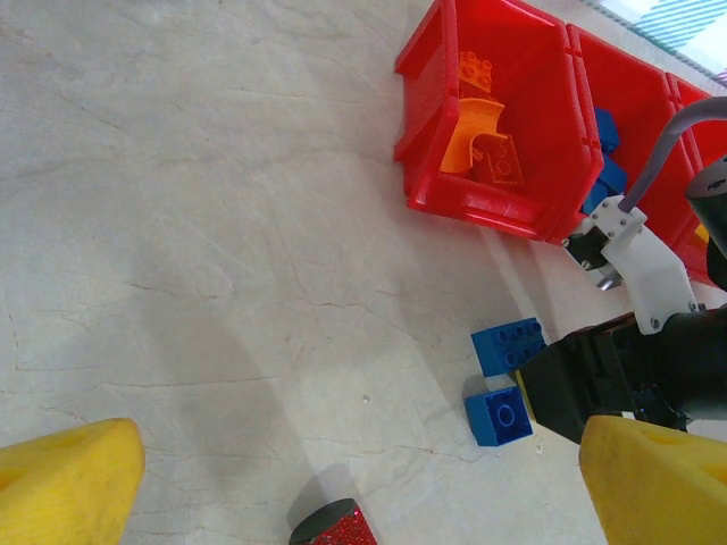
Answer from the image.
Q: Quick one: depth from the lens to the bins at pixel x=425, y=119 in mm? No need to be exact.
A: 302 millimetres
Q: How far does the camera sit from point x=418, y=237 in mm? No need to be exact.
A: 331 millimetres
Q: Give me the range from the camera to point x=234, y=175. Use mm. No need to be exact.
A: 289 millimetres
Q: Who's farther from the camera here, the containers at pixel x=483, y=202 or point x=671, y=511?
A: the containers at pixel x=483, y=202
